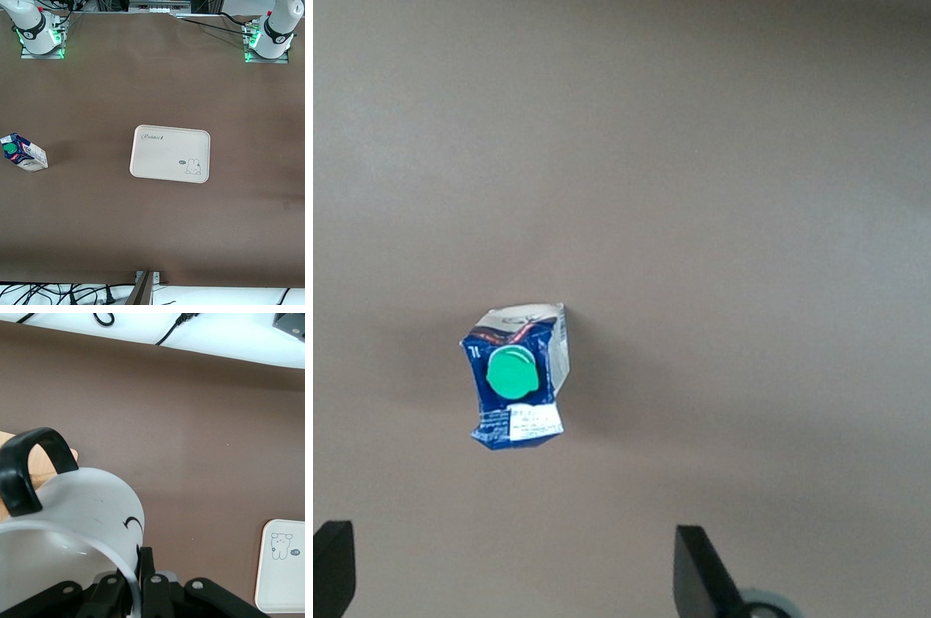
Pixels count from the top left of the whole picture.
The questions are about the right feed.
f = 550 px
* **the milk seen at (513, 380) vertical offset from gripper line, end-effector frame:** 0.012 metres up
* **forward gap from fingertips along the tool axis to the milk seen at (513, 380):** 0.187 metres
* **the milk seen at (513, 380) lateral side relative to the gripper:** left
